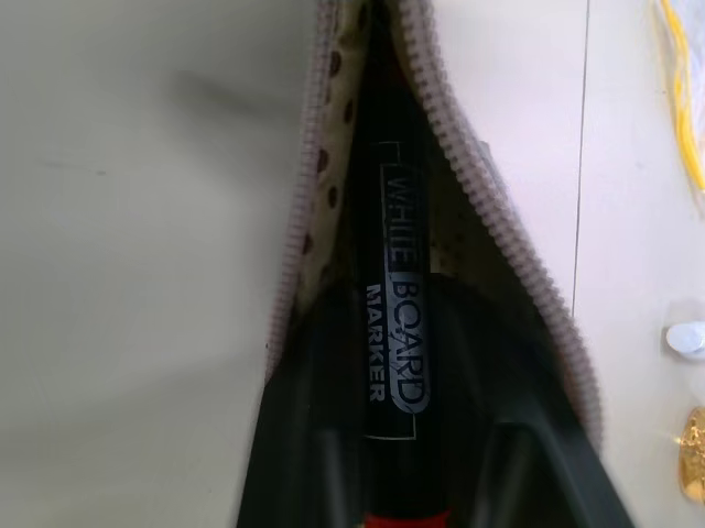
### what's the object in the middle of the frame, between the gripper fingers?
It's a whiteboard marker.

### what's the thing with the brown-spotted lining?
It's a fabric pouch.

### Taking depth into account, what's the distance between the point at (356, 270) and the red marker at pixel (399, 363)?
About 2.1 centimetres.

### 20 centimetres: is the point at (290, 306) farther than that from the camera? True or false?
False.

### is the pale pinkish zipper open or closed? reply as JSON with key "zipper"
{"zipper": "open"}

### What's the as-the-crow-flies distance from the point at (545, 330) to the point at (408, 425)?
About 3.0 centimetres.

